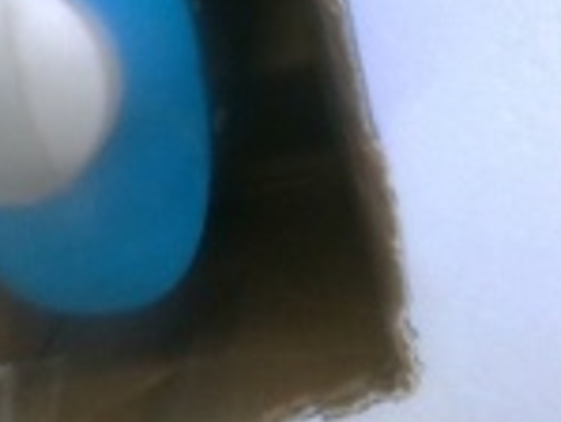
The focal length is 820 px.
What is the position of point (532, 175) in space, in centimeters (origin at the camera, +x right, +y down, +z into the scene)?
(8.8, -1.3, 30.9)

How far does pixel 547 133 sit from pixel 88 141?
229mm

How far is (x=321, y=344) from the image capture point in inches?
6.80

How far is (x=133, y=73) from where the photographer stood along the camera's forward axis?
4.74 inches

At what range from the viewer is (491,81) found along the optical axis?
29.8 centimetres

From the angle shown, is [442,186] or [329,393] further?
[442,186]

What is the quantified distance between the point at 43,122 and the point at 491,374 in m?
0.264

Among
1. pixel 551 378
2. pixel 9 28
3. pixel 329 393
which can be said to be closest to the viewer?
pixel 9 28

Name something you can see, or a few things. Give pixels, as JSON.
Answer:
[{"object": "smooth blue bottle", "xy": [103, 167]}]

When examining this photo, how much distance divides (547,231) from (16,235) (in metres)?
0.226

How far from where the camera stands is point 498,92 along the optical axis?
0.984 feet

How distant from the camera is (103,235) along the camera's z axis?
139mm

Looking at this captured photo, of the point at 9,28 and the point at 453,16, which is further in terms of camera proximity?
the point at 453,16

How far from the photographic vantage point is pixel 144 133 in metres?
0.127

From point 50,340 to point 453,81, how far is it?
0.175m

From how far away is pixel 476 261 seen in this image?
12.55 inches

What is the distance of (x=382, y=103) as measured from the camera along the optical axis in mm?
300

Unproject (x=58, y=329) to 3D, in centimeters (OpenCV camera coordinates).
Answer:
(-5.4, 2.9, 19.3)
